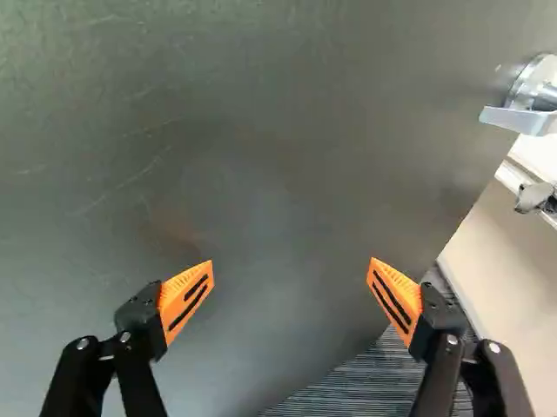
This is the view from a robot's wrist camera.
please estimate depth for point (381, 254)
(in centimetres) Leave out the unit.
=> 36.0
From this vantage point, how far off is point (325, 376)? (in centimetres) Leave out the unit.
=> 84.8
From where this photo was taken, how far away is point (157, 309)? (in centimetres) Leave out the unit.
=> 11.7
Of point (515, 82) and point (381, 297), which sits deeper in the scene?
=> point (515, 82)
How far from the camera would you say point (400, 278) is? (in centimetres) Leave out the unit.
=> 14.4
